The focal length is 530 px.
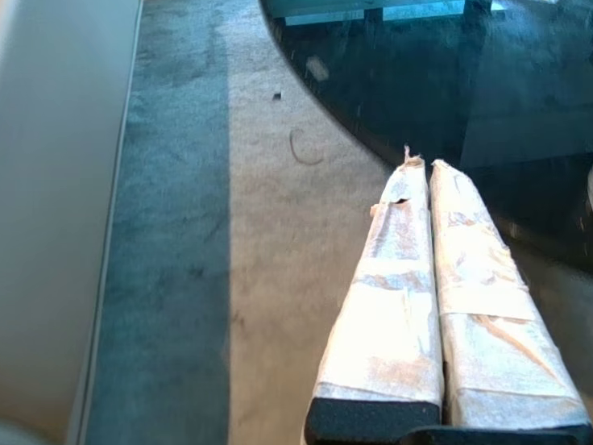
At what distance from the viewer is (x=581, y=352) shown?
0.692 m

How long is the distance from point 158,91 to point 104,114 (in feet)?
1.194

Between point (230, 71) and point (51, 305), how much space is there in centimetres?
68.3

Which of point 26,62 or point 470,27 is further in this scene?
point 26,62

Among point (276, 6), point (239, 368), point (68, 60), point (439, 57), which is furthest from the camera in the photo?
point (239, 368)

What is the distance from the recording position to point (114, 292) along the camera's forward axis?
2.761ft

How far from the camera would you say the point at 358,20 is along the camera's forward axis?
1.512 ft

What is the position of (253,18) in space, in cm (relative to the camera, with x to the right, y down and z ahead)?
(-9.3, -46.1, 118.8)

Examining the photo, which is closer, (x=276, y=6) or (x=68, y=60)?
(x=276, y=6)

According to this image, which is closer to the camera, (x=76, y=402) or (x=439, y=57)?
(x=439, y=57)

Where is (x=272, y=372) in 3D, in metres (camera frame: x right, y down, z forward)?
(-0.030, 0.208, 0.742)

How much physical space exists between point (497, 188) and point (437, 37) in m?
0.168

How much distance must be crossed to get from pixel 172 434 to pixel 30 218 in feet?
1.150

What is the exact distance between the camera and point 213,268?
2.764 feet

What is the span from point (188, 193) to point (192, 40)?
0.414 meters

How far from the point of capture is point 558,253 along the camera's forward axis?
12.29 inches

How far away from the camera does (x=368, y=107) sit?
40.0 cm

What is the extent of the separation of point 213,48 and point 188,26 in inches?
3.94

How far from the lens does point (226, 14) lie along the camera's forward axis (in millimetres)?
1194

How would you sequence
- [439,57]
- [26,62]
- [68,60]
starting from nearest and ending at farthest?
[439,57], [26,62], [68,60]

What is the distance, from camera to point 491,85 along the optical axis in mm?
398

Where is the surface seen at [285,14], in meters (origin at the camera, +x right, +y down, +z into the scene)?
(-0.009, -0.189, 0.476)

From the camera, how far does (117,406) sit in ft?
2.446
